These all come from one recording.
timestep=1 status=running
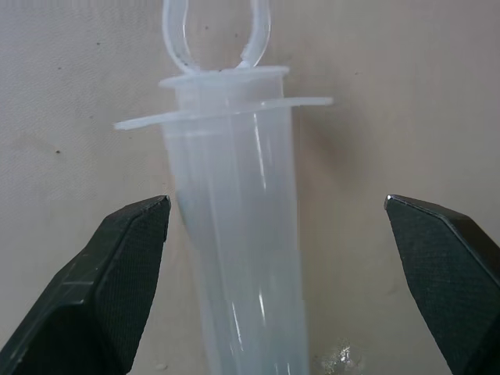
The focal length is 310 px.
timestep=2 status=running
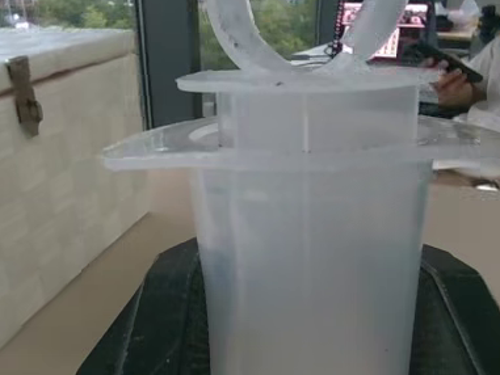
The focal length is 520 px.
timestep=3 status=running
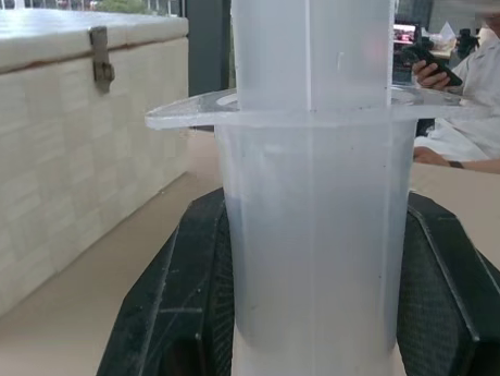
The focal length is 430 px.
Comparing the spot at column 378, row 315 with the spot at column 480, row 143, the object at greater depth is the spot at column 480, row 143.
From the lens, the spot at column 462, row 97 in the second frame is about one hundred centimetres away.
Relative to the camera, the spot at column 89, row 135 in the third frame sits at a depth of thirty-four centimetres.
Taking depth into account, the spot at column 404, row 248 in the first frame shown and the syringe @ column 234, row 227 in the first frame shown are five centimetres apart.
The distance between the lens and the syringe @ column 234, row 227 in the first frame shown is nine centimetres.
